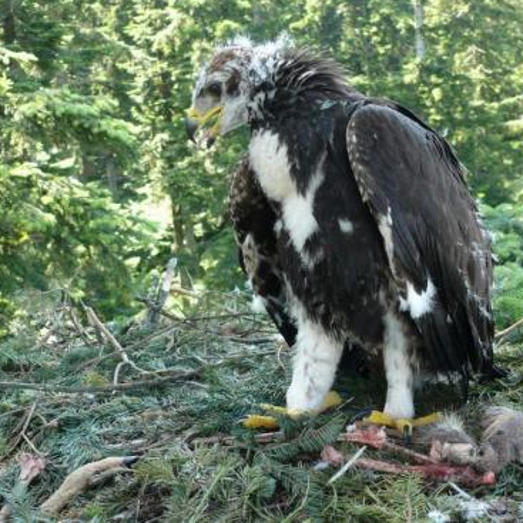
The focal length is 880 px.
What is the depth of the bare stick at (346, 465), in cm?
286.5
